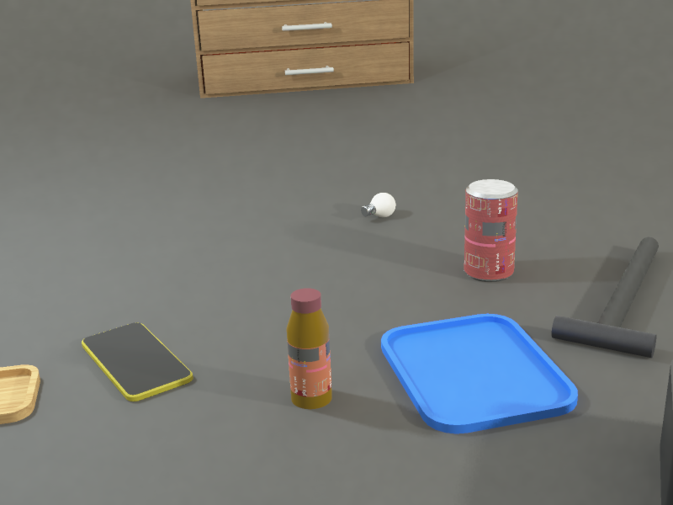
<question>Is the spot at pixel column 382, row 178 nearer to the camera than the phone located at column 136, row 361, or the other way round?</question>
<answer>phone located at column 136, row 361</answer>
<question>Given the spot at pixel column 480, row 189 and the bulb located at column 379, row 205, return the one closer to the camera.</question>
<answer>spot at pixel column 480, row 189</answer>
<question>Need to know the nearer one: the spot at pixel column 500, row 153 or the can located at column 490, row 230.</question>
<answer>can located at column 490, row 230</answer>
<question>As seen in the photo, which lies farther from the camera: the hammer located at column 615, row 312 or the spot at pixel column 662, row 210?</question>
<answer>spot at pixel column 662, row 210</answer>
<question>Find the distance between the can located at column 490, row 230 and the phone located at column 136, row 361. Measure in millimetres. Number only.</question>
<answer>467</answer>
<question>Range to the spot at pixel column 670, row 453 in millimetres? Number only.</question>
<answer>718</answer>
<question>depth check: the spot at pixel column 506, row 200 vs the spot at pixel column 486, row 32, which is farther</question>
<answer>spot at pixel column 486, row 32</answer>
